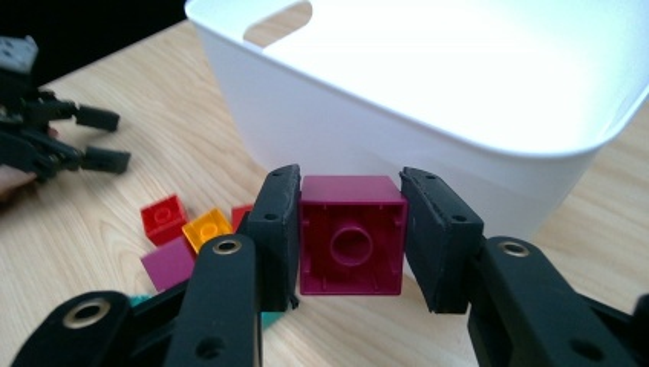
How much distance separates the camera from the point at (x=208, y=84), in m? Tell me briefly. I'd estimate 0.436m.
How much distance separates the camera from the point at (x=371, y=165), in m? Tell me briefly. I'd estimate 0.168m.
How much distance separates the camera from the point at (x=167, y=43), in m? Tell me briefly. I'd estimate 0.531m.
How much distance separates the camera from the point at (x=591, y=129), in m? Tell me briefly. I'd estimate 0.232m.
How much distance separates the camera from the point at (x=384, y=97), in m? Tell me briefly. I'd estimate 0.366m.
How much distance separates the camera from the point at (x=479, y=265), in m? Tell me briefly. I'd estimate 0.071m.
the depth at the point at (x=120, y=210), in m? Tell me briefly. Approximately 0.309m.
